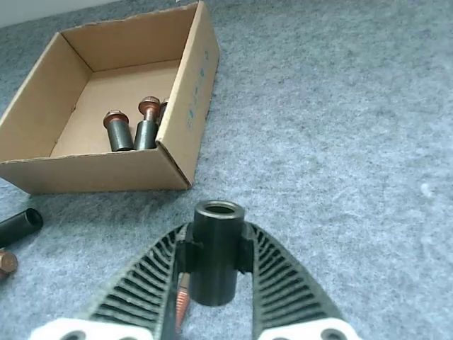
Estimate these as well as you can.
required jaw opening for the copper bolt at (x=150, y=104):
0.018 m.
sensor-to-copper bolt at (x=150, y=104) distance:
0.264 m.
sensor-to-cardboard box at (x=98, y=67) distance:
0.338 m.
